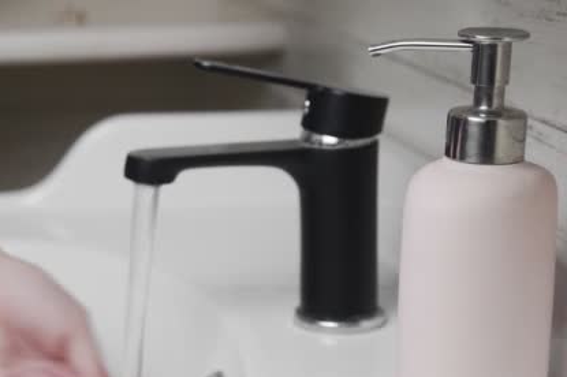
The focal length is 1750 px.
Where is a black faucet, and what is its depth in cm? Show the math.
Position in the image: (321, 194)
Edges: (220, 63), (384, 320)
Apparent size = sqrt((384 - 220)^2 + (320 - 63)^2) = 305 px
Actual size: about 16.1 cm
Depth = focal length * actual size / apparent size = 1750 * 16.1 / 305 = 92.4 cm
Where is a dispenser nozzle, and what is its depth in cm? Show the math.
Position in the image: (488, 100)
Edges: (458, 32), (503, 163)
Apparent size = sqrt((503 - 458)^2 + (163 - 32)^2) = 139 px
Actual size: about 6.2 cm
Depth = focal length * actual size / apparent size = 1750 * 6.2 / 139 = 78.1 cm
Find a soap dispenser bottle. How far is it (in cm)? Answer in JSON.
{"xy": [476, 252], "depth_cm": 78.6}
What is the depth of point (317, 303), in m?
0.944
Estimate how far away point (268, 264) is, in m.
1.062
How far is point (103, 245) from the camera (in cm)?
111.1
